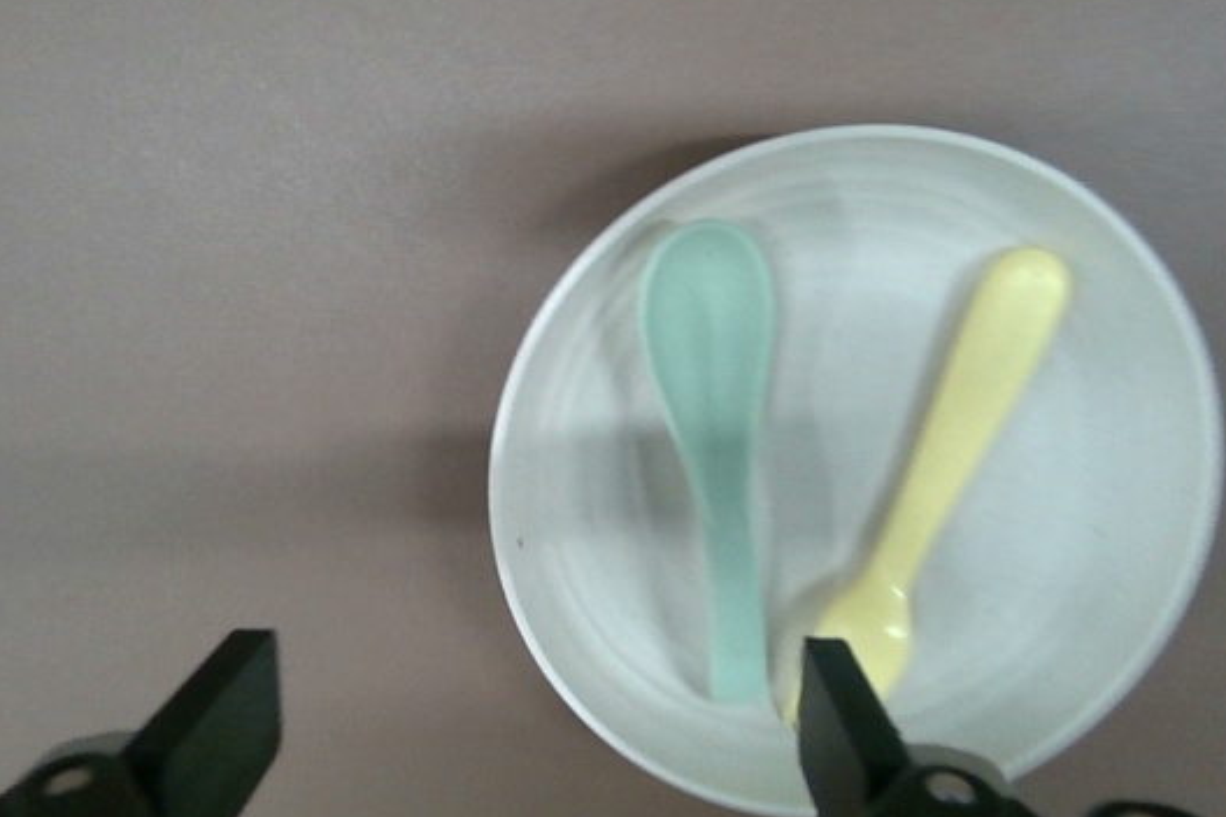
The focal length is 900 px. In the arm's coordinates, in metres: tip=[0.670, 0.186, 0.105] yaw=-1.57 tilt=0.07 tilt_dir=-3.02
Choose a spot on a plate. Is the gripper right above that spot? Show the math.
Plate: pixel (1106, 545)
Spot straight below the gripper: (560, 505)
Error right in the picture ≈ 0.162 m
Error up in the picture ≈ -0.017 m
Picture right, in the arm's axes = (cos(yaw), sin(yaw)) = (cos(-1.57), sin(-1.57)) = (0.001, -1.000)
Picture up, in the arm's axes = (-sin(yaw), cos(yaw)) = (1.000, 0.001)
Move = error right * picture right + error up * picture up = 0.162 * (0.001, -1.000) + (-0.017) * (1.000, 0.001) = (-0.017, -0.162) m
Goal = tip + move = (0.670, 0.186) + (-0.017, -0.162) = (0.653, 0.024) m
Length of the move = sqrt((-0.017)^2 + (-0.162)^2) = 0.163 m
Lined up (within 0.02 m)? 0.163 >= 0.02, so no
